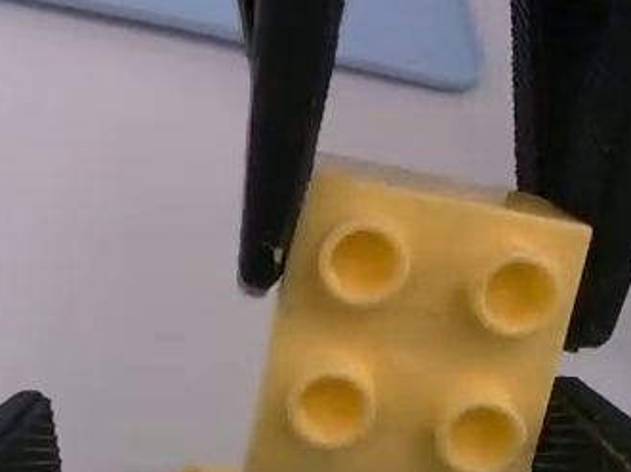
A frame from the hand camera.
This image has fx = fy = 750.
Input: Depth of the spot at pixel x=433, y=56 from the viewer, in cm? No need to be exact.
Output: Around 52 cm.
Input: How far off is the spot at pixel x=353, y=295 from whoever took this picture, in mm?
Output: Around 77 mm.
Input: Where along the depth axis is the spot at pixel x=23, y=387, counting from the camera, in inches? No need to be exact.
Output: Around 12 in.
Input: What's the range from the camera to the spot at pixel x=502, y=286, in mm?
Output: Around 79 mm.
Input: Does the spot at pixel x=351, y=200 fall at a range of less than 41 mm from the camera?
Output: No.
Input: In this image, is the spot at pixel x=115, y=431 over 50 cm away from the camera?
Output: No.
